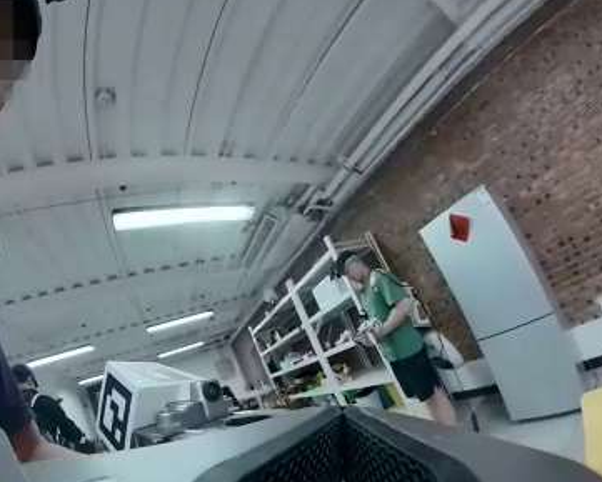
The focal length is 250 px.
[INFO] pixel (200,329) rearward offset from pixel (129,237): 7.4 ft
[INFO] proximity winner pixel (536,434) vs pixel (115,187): pixel (536,434)
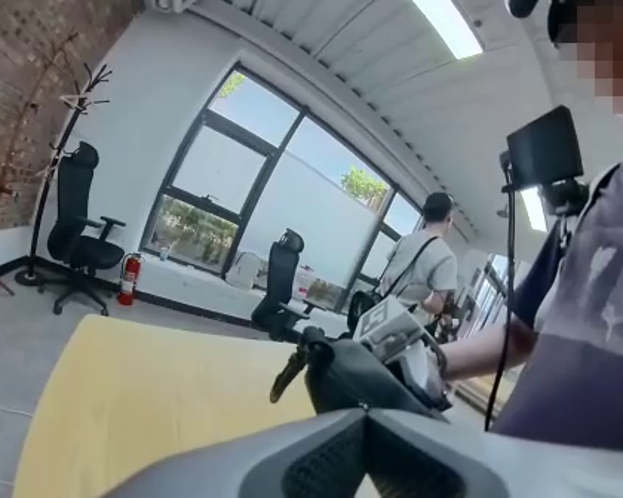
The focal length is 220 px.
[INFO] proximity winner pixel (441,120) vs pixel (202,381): pixel (202,381)
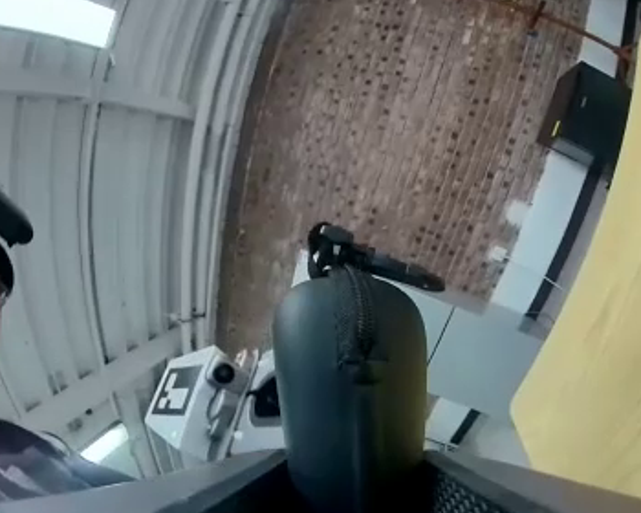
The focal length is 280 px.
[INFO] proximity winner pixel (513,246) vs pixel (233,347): pixel (513,246)
